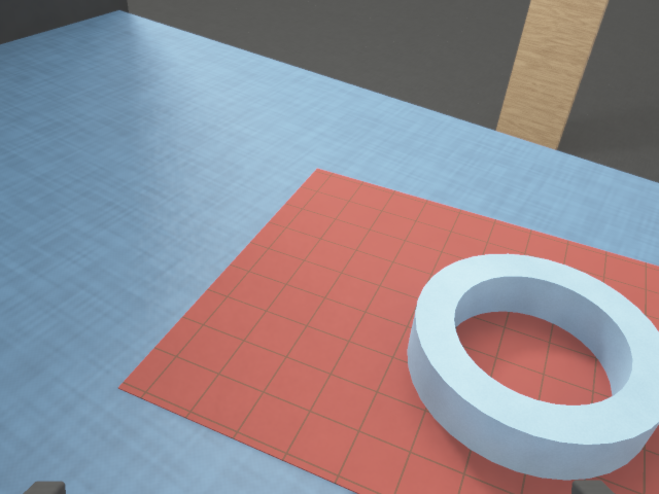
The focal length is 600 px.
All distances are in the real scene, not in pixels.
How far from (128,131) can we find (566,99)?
1.74 meters

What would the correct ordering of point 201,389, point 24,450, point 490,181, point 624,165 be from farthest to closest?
point 624,165
point 490,181
point 201,389
point 24,450

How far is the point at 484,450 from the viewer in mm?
236

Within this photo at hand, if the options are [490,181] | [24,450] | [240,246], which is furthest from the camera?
[490,181]

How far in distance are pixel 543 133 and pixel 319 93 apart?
1.65m

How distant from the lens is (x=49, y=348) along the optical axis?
0.27 metres

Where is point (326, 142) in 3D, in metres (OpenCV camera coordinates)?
(-0.002, -0.076, 0.434)

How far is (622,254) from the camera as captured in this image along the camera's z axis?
1.157 ft

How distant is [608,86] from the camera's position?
2525 millimetres

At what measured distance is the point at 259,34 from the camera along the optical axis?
8.923 ft

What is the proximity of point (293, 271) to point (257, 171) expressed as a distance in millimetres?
104

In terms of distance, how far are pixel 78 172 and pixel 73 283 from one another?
4.24 inches

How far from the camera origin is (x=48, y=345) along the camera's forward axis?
0.27m

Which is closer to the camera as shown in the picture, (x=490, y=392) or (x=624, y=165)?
(x=490, y=392)

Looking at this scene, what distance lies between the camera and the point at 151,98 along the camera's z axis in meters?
0.47

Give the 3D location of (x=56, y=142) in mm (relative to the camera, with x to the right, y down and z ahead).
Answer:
(-186, -71, 407)

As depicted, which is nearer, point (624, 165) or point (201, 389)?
point (201, 389)

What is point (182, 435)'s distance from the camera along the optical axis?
237 mm

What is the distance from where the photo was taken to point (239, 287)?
12.04 inches

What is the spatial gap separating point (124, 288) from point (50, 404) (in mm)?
72

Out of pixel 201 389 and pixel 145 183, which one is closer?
pixel 201 389

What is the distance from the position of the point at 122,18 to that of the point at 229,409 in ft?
1.63

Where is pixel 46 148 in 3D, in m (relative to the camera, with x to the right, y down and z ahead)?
(-0.189, -0.066, 0.400)
